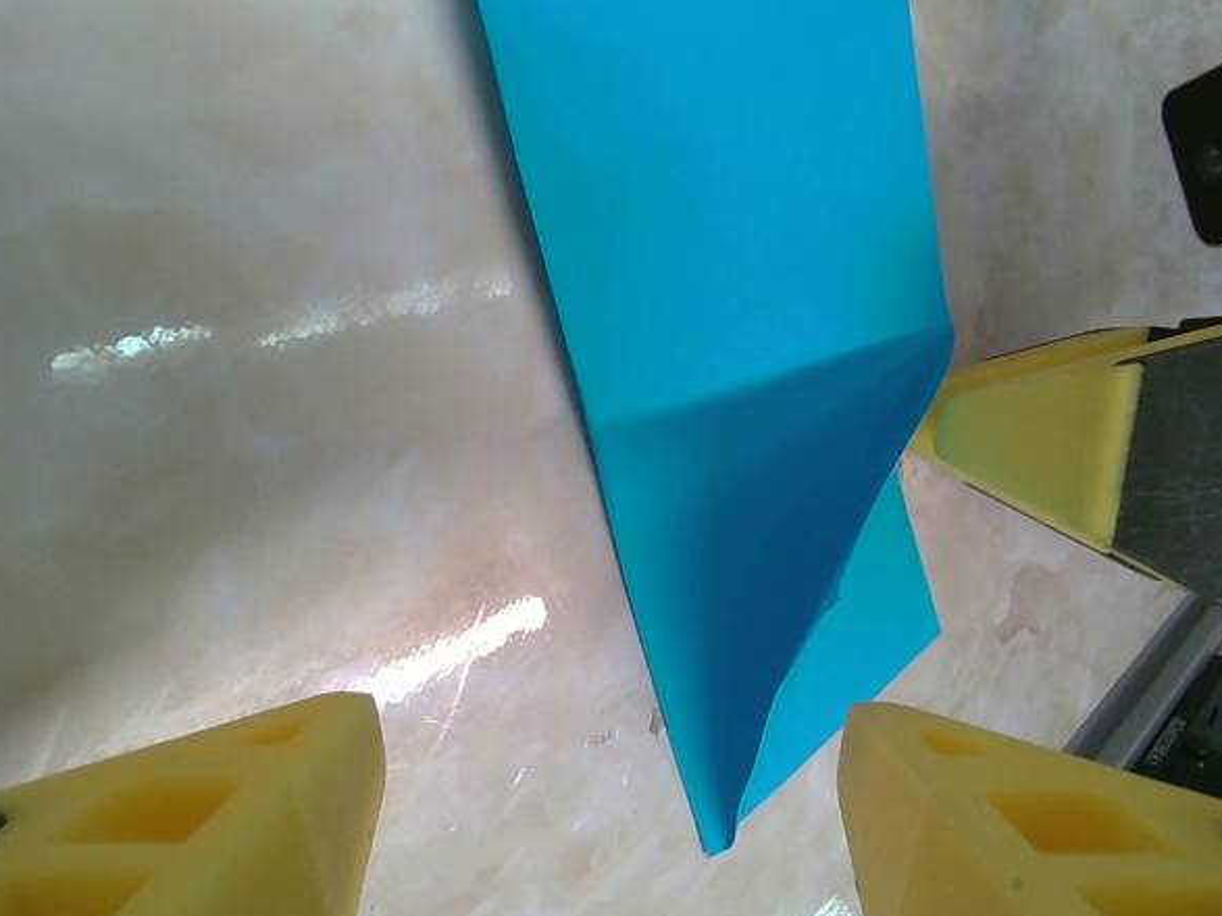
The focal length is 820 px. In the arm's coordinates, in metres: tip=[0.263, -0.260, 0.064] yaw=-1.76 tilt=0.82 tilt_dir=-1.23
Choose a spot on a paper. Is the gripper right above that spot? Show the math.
Paper: pixel (725, 244)
Spot straight below the gripper: (399, 632)
Offset right in the image ≈ 0.068 m
Offset up in the image ≈ 0.067 m
Image right, in the arm's axes = (cos(yaw), sin(yaw)) = (cos(-1.76), sin(-1.76)) = (-0.188, -0.982)
Image up, in the arm's axes = (-sin(yaw), cos(yaw)) = (0.982, -0.188)
Move = offset right × image right + offset up × image up = 0.068 × (-0.188, -0.982) + 0.067 × (0.982, -0.188) = (0.053, -0.079) m
New position = tip + move = (0.263, -0.260) + (0.053, -0.079) = (0.316, -0.339) m
Distance to move = √(0.053² + (-0.079)²) = 0.095 m
Lined up (within 0.02 m)? 0.095 ≥ 0.02, so no
